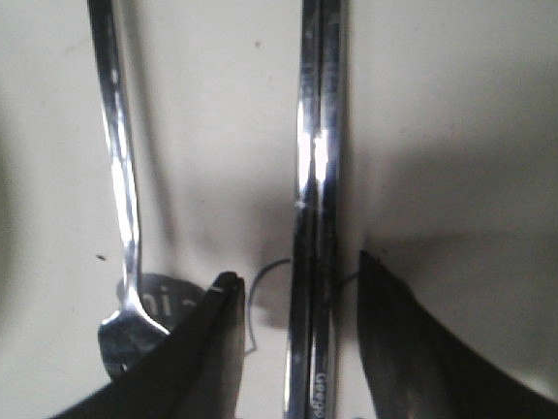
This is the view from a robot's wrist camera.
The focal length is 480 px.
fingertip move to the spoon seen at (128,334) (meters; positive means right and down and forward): [-0.05, 0.02, 0.01]
